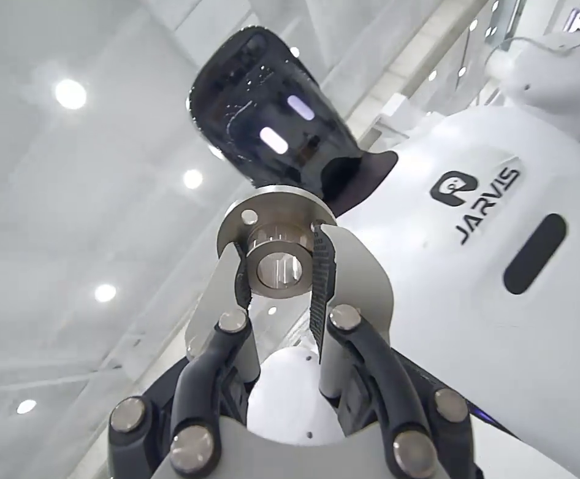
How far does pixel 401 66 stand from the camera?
199.96 inches

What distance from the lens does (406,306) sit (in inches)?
9.17

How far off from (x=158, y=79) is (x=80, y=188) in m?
1.490

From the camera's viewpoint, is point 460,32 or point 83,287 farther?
point 460,32

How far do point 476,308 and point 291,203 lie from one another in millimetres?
171

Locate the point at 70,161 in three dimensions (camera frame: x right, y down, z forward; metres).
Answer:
(-2.347, -0.820, 3.193)

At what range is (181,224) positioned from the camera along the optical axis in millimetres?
4369

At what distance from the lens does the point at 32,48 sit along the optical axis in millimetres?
2596

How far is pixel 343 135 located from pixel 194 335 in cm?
34.8

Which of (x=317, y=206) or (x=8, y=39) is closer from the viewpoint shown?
(x=317, y=206)

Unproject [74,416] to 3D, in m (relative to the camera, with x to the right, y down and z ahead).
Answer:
(-3.409, 2.782, 4.489)

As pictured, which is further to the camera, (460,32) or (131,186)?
(460,32)

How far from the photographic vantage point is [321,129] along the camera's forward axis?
366mm

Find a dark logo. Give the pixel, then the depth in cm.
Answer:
[442, 190], 23.1 cm

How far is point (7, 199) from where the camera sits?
298.4cm

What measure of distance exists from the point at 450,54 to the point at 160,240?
6.173 meters

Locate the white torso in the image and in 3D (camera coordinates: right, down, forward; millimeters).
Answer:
(542, 367), at (192, 98, 200)

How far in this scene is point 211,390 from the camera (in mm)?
69

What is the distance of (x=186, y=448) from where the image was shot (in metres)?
0.055
